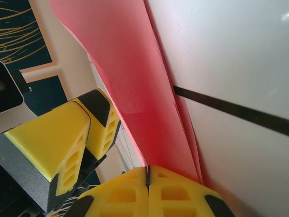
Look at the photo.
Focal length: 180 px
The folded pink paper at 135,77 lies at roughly 81 millimetres from the camera.
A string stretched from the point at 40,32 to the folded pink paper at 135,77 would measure 594 millimetres.
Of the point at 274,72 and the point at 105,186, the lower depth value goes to the point at 274,72.
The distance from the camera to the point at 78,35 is 84 millimetres.
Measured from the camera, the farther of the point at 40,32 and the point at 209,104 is the point at 40,32.
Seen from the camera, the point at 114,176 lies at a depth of 774 millimetres.
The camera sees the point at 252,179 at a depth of 53 millimetres.
